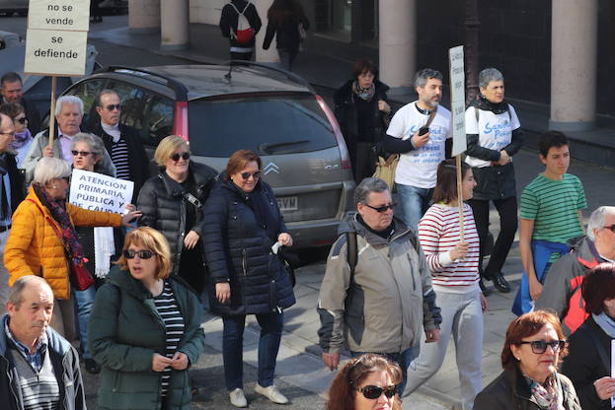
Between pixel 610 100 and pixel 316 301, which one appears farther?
pixel 610 100

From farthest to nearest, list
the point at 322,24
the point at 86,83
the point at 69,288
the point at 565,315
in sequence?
the point at 322,24 > the point at 86,83 > the point at 69,288 > the point at 565,315

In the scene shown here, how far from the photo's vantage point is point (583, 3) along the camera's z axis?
60.2ft

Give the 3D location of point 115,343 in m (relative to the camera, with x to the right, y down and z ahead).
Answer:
(-0.97, 0.70, 7.50)

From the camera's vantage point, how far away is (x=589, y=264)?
7.86 m

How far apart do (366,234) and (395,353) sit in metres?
0.72

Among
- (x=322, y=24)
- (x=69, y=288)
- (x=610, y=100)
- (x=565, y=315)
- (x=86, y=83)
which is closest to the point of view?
(x=565, y=315)

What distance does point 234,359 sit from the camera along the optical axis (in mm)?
9830

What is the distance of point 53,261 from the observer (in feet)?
31.2

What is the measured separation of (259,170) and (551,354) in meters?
4.02

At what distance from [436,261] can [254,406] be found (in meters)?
1.67

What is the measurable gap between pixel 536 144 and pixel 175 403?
12067 mm

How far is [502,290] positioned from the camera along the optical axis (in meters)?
12.2

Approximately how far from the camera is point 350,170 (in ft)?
42.8

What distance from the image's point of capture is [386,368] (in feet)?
19.2

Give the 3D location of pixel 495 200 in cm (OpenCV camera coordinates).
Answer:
(154, -4, 1218)

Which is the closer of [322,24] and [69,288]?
[69,288]

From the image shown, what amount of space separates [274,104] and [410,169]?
4.91 ft

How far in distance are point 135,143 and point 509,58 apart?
1135 cm

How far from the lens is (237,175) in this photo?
9.69m

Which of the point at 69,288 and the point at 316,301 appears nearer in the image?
the point at 69,288

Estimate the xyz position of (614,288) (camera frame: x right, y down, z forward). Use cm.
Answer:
(140, 38, 678)

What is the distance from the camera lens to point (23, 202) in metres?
9.45
